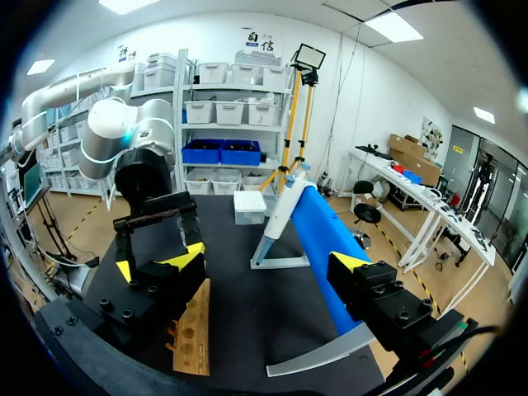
1. What distance is the blue pipette near column 285, row 206 from the camera at? (Unit: cm) Answer in a sentence.
The blue pipette near column 285, row 206 sits about 28.6 cm away.
2. How broad is the white box near column 248, row 207? (Unit: cm) Tell me briefly.
Something like 11.0 cm.
3. camera to the white box near column 248, row 207 distance pls
(Unit: cm) Tell me briefly.
Depth: 58.0 cm.
